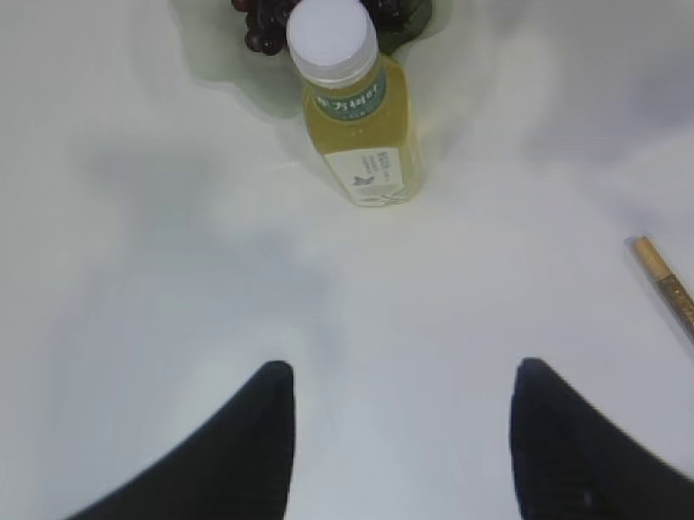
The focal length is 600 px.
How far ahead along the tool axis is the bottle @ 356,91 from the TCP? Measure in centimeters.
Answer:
Around 20.2 cm.
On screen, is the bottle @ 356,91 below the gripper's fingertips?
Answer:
No.
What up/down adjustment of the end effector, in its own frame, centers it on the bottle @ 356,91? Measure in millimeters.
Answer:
Up: 36 mm.
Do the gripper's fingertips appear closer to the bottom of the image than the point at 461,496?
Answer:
No.
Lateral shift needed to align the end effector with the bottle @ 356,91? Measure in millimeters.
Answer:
Left: 20 mm.
